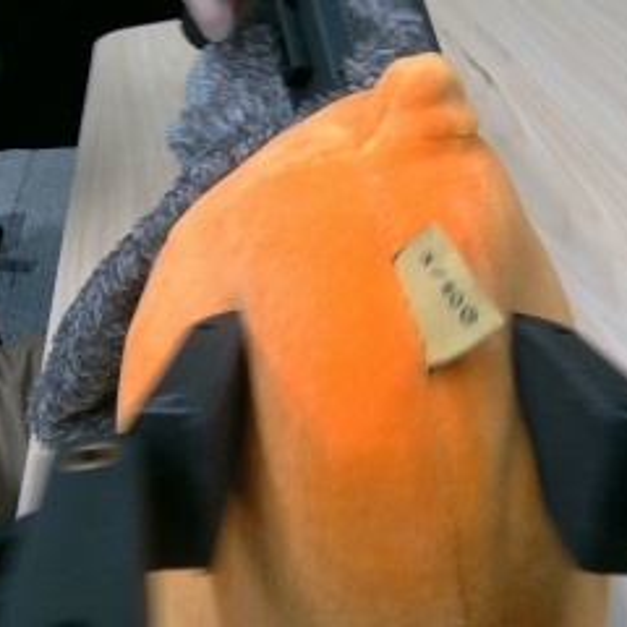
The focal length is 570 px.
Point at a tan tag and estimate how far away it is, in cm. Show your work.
Pixel: (448, 293)
Endpoints: (413, 313), (470, 272)
Span in pixels = √((470 − 413)² + (313 − 272)²) = 70 px
Actual span ≈ 1.1 cm
Distance from the camera = focal length × actual span ÷ span in pixels = 570 × 1.1 ÷ 70 = 9.0 cm
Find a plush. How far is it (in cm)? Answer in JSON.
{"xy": [330, 325], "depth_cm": 8.7}
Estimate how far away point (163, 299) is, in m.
0.108
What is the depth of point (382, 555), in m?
0.076
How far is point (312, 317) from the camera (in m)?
0.088
